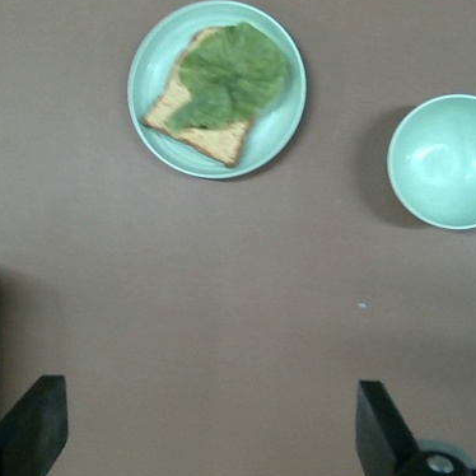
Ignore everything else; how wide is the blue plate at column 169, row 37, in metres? Best guess: 0.201 metres.
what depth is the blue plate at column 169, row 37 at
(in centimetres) 56.3 centimetres from the camera.
